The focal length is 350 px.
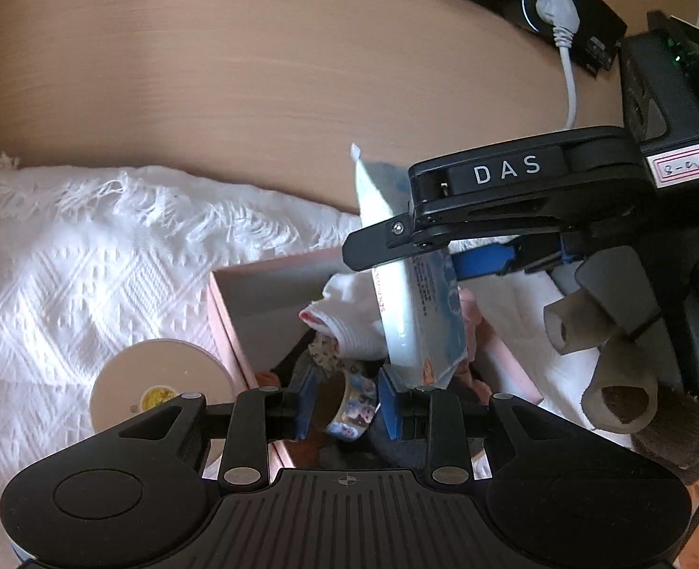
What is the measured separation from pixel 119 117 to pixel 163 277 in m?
0.144

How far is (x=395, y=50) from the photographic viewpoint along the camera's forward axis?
24.6 cm

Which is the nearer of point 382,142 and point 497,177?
point 497,177

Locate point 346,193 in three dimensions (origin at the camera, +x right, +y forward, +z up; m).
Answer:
(-0.002, 0.340, 0.089)

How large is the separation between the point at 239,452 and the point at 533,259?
0.174 m

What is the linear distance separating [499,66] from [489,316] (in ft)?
0.855

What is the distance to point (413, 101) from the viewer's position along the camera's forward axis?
0.285 meters

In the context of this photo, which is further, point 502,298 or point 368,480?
point 502,298

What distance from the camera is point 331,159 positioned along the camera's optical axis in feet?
1.024

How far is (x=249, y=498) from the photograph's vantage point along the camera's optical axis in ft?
0.174

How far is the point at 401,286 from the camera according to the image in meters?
0.160

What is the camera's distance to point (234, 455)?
0.066 meters

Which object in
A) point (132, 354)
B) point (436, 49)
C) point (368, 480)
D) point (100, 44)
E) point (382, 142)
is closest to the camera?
point (368, 480)

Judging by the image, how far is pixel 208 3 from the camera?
7.22 inches

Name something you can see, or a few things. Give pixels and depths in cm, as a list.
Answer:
- white knitted sock (350,316): 24.2 cm
- white fringed woven cloth (85,259): 22.3 cm
- round cream tin lid (161,387): 14.2 cm

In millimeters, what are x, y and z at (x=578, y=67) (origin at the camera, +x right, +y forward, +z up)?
(246, 269, 235)

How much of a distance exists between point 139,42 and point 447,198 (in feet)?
0.858

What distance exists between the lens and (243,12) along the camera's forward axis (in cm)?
19.8
